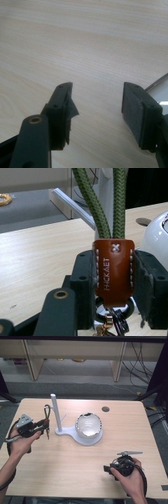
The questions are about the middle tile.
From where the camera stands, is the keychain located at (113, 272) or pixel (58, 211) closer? The keychain located at (113, 272)
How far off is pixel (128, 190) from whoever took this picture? About 1.45 metres
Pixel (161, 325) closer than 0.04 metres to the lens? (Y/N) N
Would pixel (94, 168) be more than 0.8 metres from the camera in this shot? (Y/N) Y
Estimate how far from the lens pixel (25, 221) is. About 1.73 metres
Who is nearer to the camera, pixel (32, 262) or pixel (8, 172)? Pixel (32, 262)
